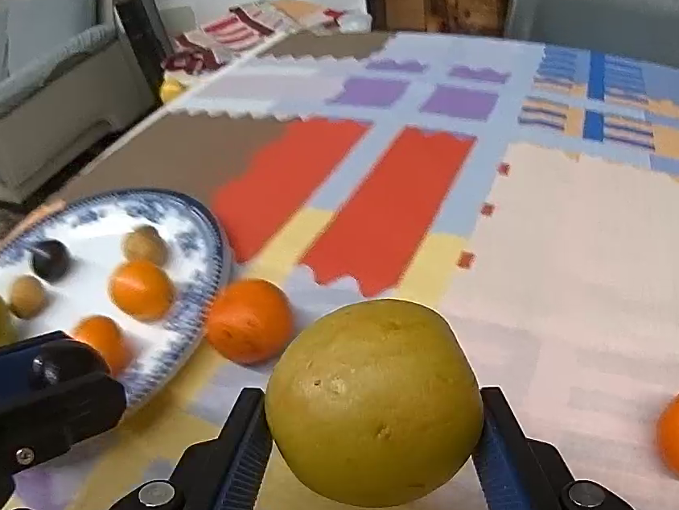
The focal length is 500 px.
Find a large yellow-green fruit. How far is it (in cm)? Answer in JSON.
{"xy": [376, 402], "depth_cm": 9.7}
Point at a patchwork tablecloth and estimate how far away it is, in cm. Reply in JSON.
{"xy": [605, 259], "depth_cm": 25.9}
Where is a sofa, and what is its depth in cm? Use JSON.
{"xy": [26, 74], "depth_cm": 135.1}
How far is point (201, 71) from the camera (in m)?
1.210
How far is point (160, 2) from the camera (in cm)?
172.4
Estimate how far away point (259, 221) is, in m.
0.312
